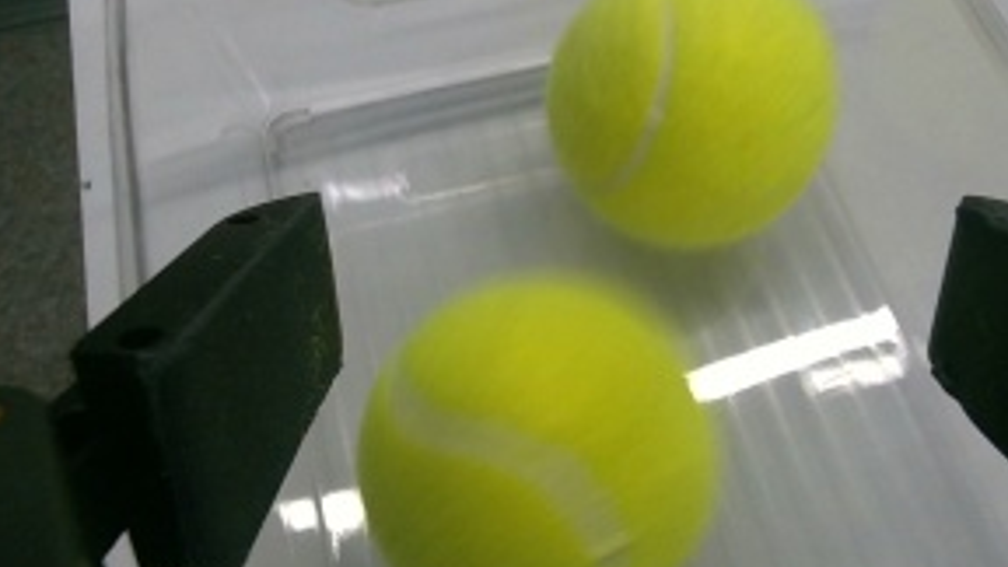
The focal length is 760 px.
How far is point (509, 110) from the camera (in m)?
0.223
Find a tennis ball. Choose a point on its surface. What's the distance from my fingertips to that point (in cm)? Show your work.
Where the fingertips would meet: at (621, 272), depth ≈ 10.8 cm
Tennis ball: at (694, 85), depth ≈ 15.5 cm
Forward = object depth - fingertip depth = 15.5 - 10.8 = 4.7 cm
Right of the fingertips ≈ 1.7 cm
Down from the fingertips ≈ -4.0 cm
Straight-line distance = sqrt(forward^2 + right^2 + down^2) = sqrt(4.7^2 + 1.7^2 + (-4.0)^2) = 6.4 cm
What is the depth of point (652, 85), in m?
0.156
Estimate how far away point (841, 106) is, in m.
0.227
